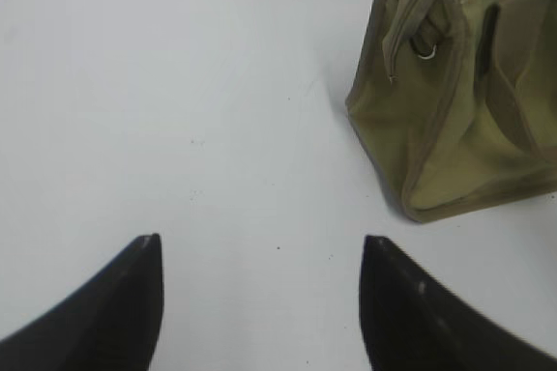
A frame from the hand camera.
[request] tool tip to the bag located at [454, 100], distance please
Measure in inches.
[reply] 10.5in
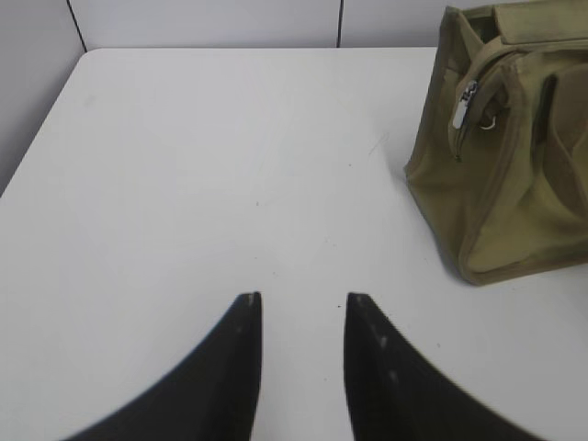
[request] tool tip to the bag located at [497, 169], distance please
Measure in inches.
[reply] 10.8in
